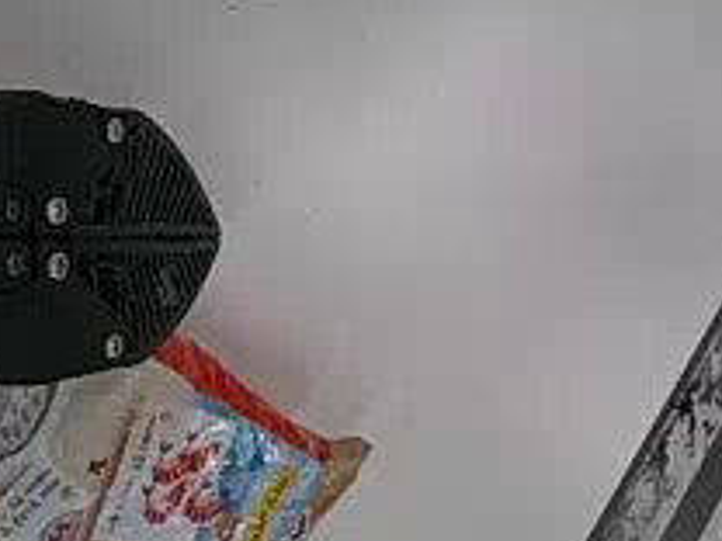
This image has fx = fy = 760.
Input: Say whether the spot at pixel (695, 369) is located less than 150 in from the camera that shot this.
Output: yes
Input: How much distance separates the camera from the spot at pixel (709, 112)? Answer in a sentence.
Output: The distance from the camera to the spot at pixel (709, 112) is 424 mm.
